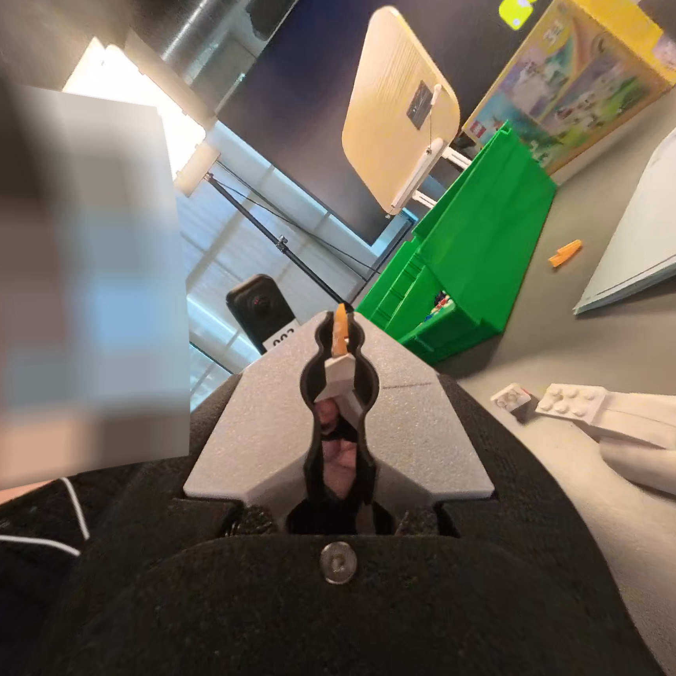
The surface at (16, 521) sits 221 mm from the camera.
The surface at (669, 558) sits 95 mm from the camera.
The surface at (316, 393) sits 108 mm from the camera.
